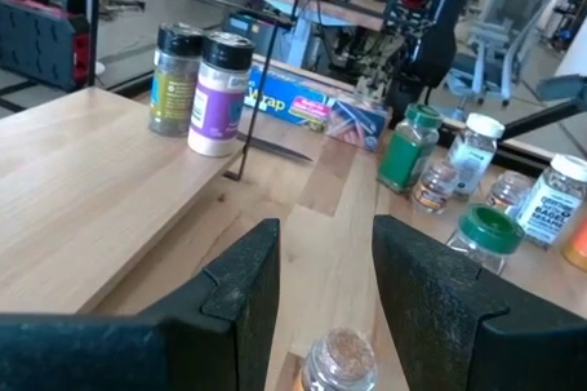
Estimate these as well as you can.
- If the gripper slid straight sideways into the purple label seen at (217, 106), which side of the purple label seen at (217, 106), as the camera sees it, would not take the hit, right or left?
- left
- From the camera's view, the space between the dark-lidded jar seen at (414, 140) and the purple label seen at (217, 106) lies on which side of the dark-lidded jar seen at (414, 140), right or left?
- left
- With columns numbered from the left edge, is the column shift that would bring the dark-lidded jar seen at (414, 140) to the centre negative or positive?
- negative
